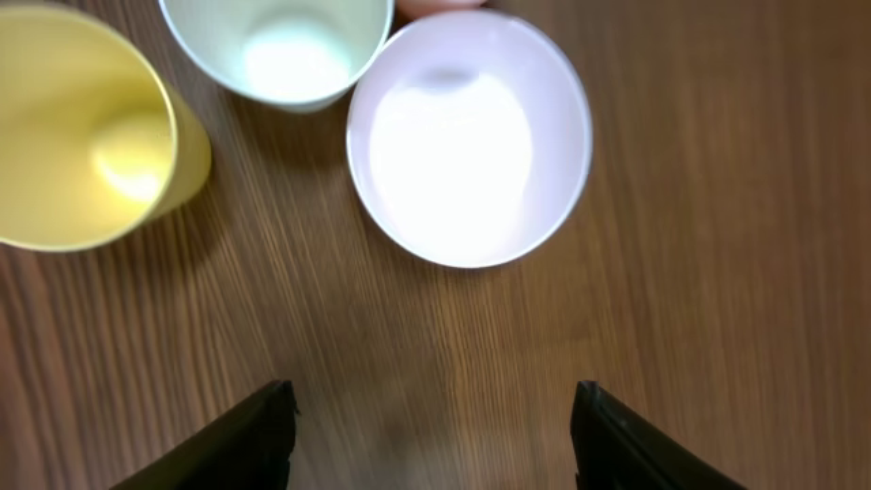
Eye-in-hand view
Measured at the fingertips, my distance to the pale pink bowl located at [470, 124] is eight inches.
